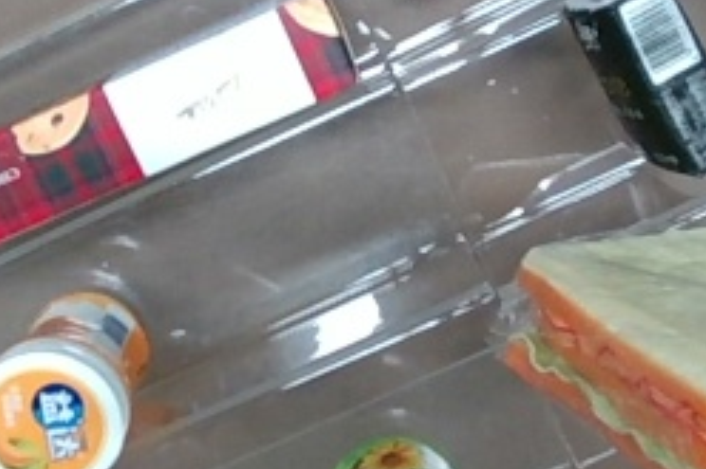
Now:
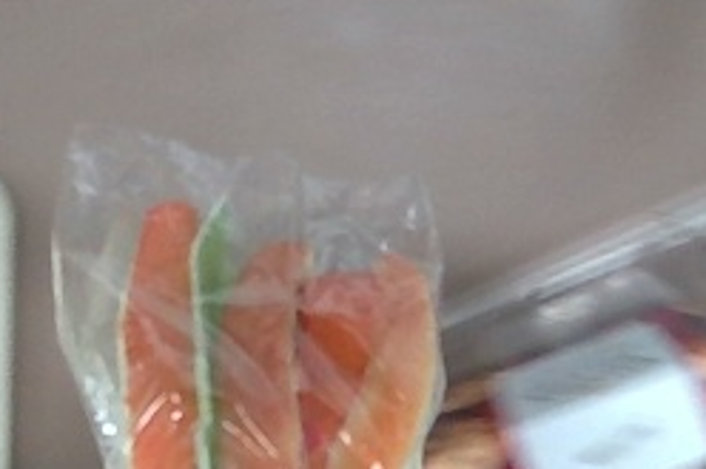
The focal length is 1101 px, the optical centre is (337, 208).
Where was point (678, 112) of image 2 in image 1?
out of view
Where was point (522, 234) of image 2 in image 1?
out of view
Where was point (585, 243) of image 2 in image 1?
out of view
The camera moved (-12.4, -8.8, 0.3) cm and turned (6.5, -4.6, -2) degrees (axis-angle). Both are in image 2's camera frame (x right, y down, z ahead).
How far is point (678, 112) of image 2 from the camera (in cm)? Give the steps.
In image 1: out of view, so can't triangulate
Depth by eye: about 52.2 cm
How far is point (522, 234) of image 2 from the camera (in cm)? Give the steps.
In image 1: out of view, so can't triangulate
Depth by eye: about 53.2 cm
